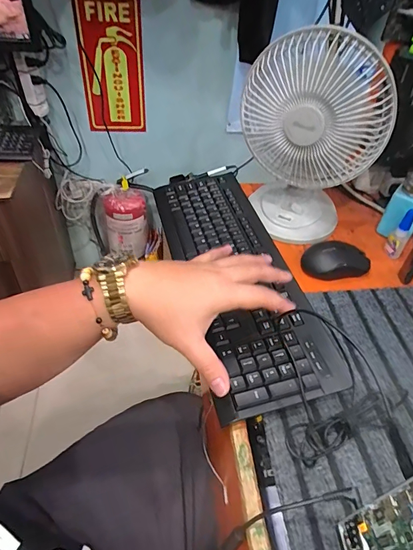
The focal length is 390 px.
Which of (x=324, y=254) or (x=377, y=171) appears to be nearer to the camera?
(x=324, y=254)

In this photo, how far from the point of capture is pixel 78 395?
1.215 m

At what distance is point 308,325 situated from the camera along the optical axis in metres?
0.467

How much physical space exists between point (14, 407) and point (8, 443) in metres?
0.099

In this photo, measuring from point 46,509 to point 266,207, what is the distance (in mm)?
519

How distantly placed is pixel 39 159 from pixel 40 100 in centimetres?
17.9

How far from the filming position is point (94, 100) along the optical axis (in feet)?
3.819

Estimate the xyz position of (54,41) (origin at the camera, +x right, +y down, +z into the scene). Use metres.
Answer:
(-0.409, -0.630, 1.045)

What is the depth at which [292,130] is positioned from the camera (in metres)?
0.492

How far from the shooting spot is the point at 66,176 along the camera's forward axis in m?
1.315

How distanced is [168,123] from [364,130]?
896 mm

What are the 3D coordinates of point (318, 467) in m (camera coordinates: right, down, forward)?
(0.109, 0.187, 0.375)

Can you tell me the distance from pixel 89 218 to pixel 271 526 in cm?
118.4

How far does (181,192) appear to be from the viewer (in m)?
0.672

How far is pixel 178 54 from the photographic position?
1.090 metres

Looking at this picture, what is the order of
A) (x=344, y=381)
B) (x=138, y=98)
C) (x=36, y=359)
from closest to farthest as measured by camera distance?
(x=36, y=359) → (x=344, y=381) → (x=138, y=98)

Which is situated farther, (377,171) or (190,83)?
(190,83)

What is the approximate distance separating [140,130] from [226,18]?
0.431 metres

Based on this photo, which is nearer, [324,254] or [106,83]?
[324,254]

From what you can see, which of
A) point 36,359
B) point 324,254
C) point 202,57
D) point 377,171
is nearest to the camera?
point 36,359

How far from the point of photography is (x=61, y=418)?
119.3 centimetres

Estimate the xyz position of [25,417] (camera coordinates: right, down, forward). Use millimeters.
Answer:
(-548, 431, 1173)

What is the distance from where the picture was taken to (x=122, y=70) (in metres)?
1.125
